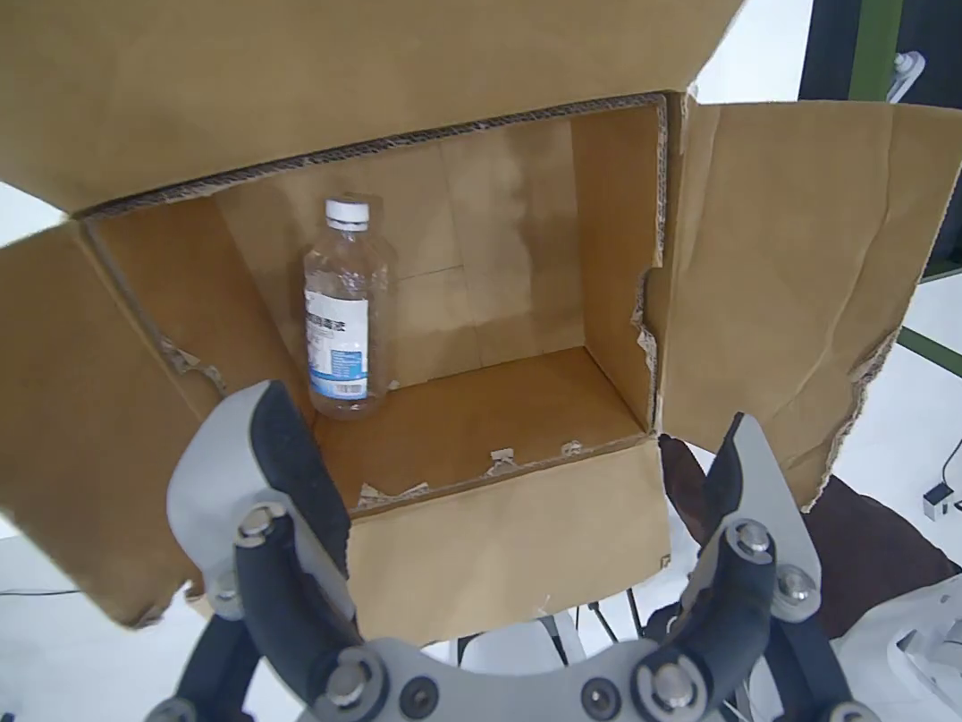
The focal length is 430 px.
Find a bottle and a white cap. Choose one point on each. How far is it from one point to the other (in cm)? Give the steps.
Bottle: at (348, 273), depth: about 33.0 cm
White cap: at (344, 214), depth: about 31.6 cm
Gap across the image: about 4.1 cm
Depth gap = 33.0 - 31.6 = 1.4 cm
Distance = sqrt(gap across the image^2 + depth gap^2) = sqrt(4.1^2 + 1.4^2) = 4.3 cm
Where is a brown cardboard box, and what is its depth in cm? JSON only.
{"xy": [619, 259], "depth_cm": 31.9}
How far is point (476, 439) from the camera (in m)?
0.368
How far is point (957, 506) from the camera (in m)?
2.315
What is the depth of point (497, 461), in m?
0.343
